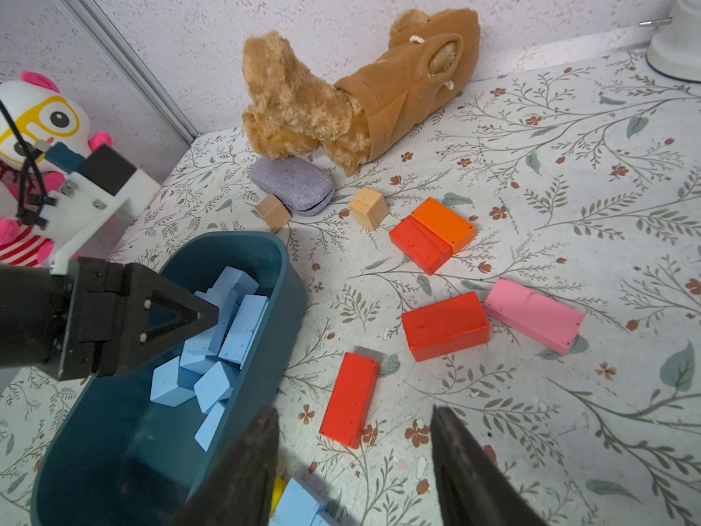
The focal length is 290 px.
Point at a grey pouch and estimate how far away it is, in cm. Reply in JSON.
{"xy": [289, 178], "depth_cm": 37.4}
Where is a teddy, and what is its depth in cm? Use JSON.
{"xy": [356, 115], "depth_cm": 32.8}
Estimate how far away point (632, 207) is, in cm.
24.9
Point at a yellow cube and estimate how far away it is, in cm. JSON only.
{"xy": [368, 207], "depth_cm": 31.5}
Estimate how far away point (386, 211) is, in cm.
33.6
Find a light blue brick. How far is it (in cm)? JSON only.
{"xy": [172, 380], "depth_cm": 27.6}
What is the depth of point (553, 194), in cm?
28.0
